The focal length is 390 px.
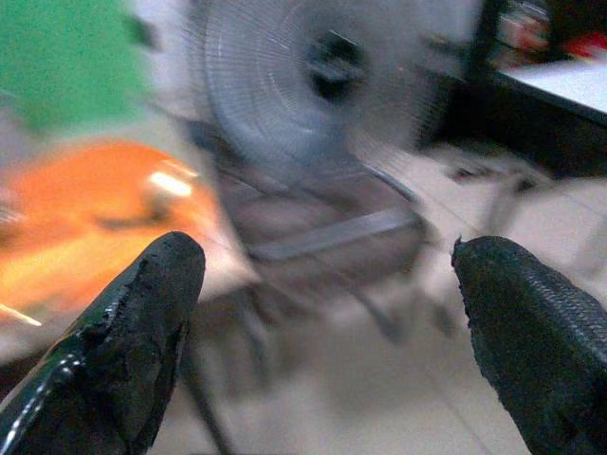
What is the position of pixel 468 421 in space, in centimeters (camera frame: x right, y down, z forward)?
(35.8, 43.0, 84.0)

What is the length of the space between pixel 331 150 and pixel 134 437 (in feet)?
2.012

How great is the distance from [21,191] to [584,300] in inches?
16.90

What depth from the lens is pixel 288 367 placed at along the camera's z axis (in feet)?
3.068

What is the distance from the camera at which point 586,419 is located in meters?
0.060

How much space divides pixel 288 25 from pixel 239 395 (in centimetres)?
76.8

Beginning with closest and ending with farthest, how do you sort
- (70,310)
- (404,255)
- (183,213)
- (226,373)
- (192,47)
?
(70,310) → (183,213) → (192,47) → (404,255) → (226,373)

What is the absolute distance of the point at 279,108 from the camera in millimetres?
588

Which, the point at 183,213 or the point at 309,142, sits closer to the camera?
the point at 183,213

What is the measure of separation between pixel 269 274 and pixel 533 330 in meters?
0.618

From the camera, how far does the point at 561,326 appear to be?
6.3cm

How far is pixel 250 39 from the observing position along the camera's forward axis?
54.4 cm

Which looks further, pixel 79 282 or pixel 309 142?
pixel 309 142

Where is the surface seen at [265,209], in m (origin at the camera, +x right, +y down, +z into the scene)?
(-0.082, -0.032, 0.811)

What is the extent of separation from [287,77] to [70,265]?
0.404 meters

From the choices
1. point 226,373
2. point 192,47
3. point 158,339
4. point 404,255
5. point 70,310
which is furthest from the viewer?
point 226,373

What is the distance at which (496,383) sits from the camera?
8.2cm

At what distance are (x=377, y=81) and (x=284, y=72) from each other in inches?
5.69

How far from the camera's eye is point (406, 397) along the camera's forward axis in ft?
2.880

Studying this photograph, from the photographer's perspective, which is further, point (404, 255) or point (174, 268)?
point (404, 255)

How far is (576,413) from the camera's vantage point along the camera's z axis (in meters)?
0.061

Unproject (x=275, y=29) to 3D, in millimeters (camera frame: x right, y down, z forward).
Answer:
(-40, -276, 543)

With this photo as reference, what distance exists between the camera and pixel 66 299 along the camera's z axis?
0.263 metres
